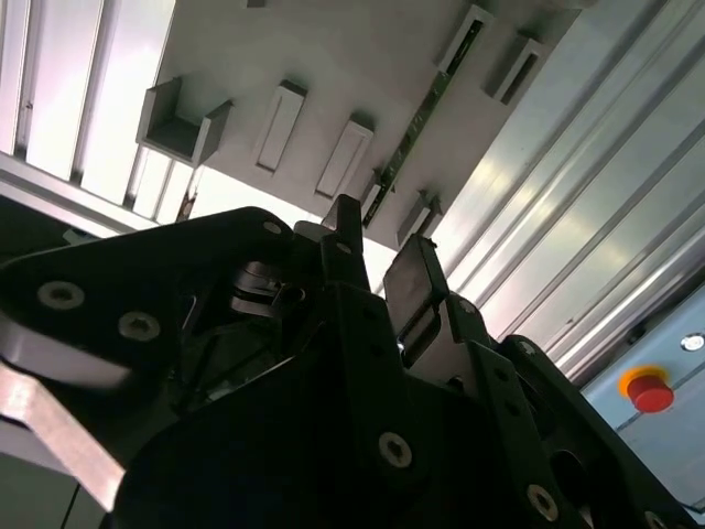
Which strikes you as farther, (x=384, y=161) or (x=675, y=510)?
(x=384, y=161)

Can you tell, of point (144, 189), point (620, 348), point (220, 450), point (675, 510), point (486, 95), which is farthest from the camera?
point (620, 348)

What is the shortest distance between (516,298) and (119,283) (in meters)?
0.329

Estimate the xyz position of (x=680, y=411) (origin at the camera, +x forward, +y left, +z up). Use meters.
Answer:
(0.368, -0.281, -0.128)

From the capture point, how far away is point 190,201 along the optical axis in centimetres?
32.5

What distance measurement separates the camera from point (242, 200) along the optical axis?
32.1 cm

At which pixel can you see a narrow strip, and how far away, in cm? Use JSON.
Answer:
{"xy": [424, 110], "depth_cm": 27.1}

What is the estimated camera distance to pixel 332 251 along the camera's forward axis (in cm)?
11.7

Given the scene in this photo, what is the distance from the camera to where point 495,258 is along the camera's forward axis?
336 millimetres

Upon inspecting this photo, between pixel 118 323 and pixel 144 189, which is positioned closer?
pixel 118 323

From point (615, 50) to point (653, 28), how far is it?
0.022 m

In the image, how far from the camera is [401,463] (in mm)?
64

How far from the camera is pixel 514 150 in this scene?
29.1 centimetres

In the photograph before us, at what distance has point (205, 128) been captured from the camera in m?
0.247

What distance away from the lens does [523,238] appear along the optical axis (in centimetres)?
32.6

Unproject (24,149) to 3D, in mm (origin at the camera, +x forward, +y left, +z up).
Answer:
(313, 237, 81)

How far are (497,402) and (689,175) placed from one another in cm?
30.3

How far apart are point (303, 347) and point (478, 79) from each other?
22.3cm
